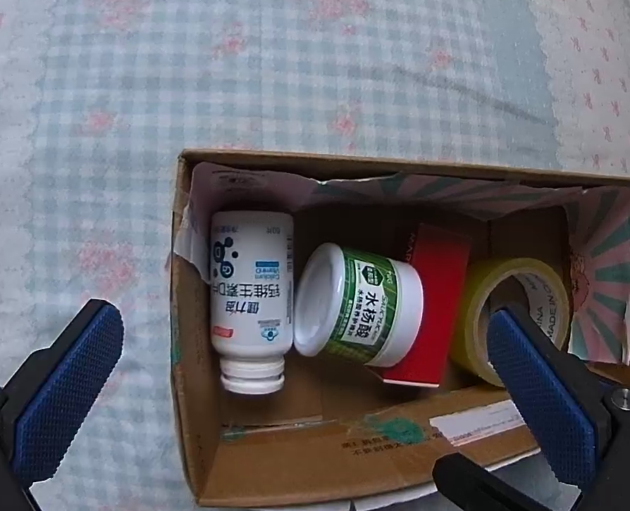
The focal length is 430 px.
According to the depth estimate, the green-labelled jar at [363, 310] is nine inches from the camera.
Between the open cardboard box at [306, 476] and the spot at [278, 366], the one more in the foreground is the open cardboard box at [306, 476].
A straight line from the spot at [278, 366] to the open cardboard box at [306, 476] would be three inches long.
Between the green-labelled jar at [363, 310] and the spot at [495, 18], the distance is eleven inches.
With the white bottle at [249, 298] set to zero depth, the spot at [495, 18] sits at three inches.
